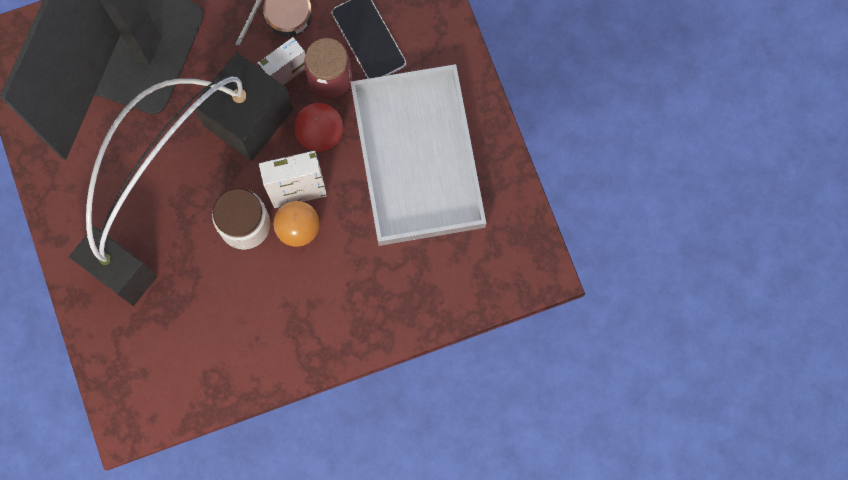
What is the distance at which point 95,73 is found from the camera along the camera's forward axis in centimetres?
211.8

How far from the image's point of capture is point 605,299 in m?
2.90

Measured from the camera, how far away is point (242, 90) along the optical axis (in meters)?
2.16

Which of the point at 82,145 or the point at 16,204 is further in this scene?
the point at 16,204

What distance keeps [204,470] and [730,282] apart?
124.6 cm

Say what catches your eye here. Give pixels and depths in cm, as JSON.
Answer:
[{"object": "tray", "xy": [418, 155], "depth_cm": 226.2}]

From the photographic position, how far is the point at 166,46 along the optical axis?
2296 millimetres

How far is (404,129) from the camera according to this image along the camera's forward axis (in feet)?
7.46

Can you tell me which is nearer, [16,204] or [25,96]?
[25,96]

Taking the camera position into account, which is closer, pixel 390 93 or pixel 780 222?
pixel 390 93

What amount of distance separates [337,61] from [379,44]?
13.7 centimetres

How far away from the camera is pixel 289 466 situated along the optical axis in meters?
2.82

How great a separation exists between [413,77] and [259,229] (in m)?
0.39

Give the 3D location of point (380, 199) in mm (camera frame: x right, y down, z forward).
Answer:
(-76, -71, 2245)

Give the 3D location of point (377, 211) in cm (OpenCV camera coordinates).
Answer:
(-8.1, -5.0, 224.1)

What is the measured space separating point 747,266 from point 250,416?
1.29 meters

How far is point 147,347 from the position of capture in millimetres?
2192

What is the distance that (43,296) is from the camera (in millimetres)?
2901
